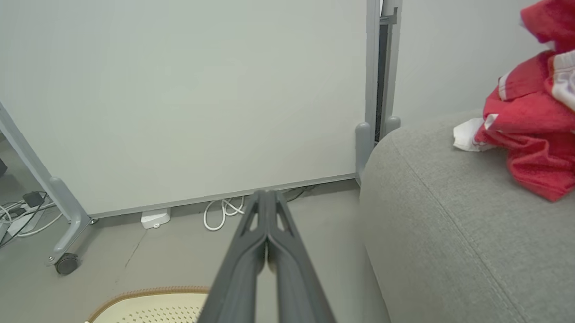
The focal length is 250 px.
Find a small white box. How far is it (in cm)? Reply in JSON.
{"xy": [156, 216], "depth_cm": 87.2}
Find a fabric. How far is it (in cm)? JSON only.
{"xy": [486, 253], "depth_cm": 21.1}
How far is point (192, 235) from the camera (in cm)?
80.6
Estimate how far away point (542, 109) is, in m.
0.212
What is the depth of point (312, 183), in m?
0.799
